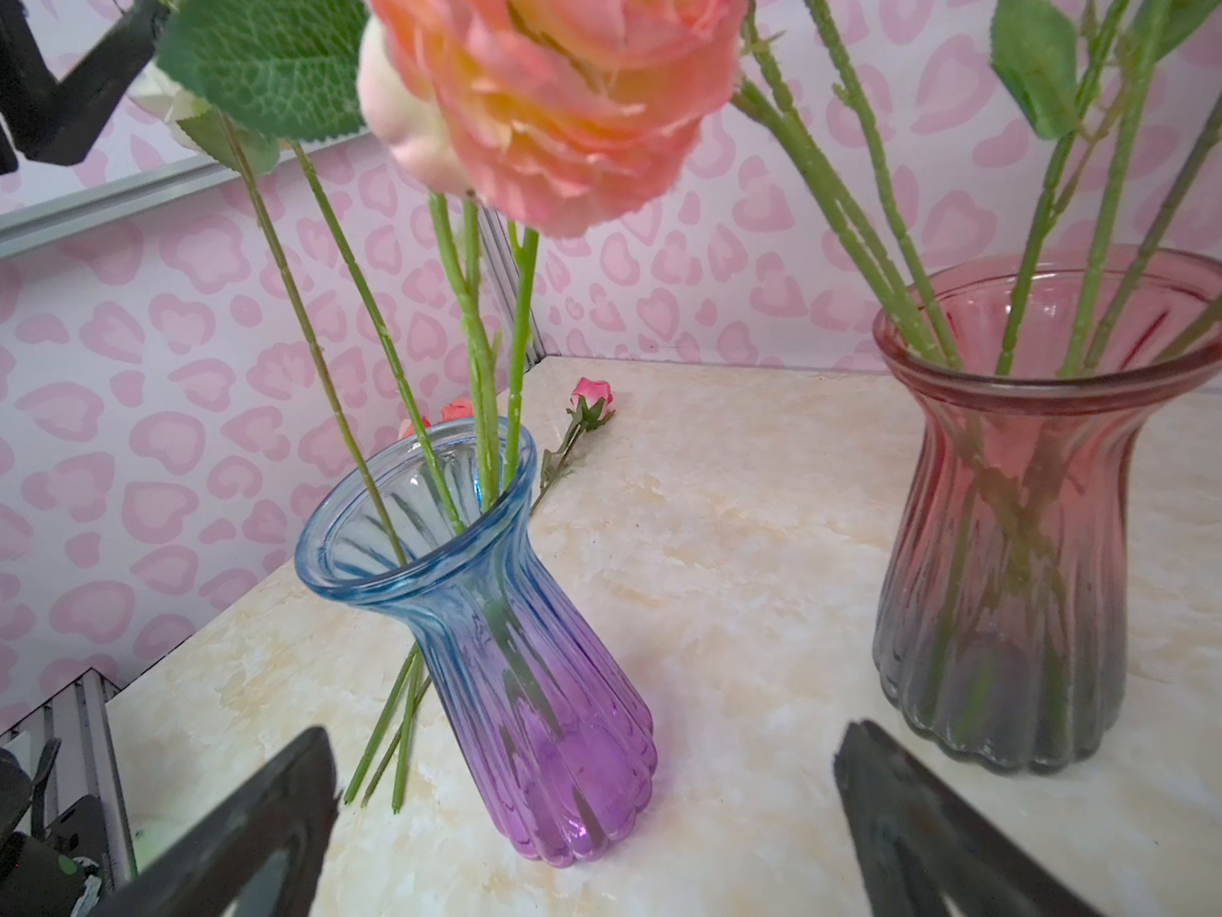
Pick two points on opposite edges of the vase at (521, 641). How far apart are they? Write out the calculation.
Physical size ~ 22.6 cm
Endpoints: (375, 455), (648, 803)
Apparent size = sqrt((648 - 375)**2 + (803 - 455)**2) = 442 px
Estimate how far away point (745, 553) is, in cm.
42.1
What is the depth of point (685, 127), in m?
0.10
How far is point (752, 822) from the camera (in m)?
0.28
